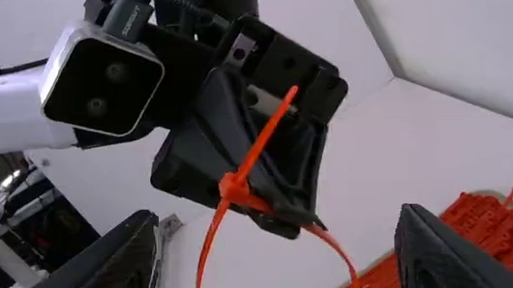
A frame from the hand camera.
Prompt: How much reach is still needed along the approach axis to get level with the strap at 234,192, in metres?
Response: About 0.027 metres

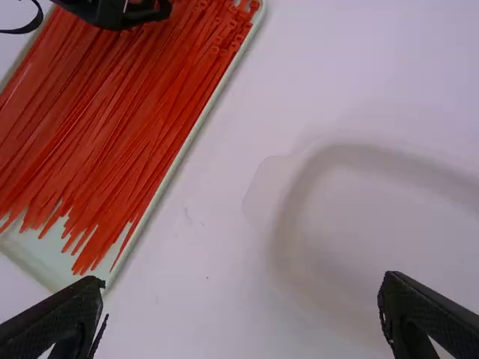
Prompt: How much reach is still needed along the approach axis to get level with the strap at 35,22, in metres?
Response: About 0.352 metres

